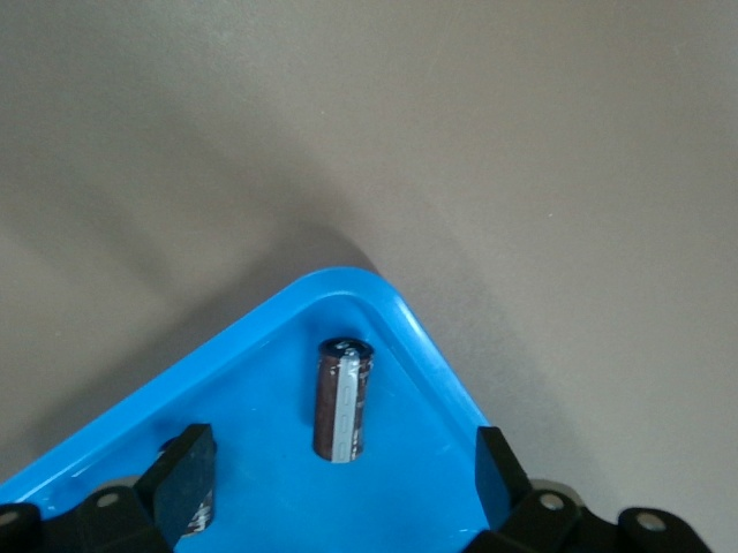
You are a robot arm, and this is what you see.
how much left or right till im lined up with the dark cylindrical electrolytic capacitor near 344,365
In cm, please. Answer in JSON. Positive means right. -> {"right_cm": -0.4}
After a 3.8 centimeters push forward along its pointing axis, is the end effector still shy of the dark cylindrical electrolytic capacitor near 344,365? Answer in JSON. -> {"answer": true}
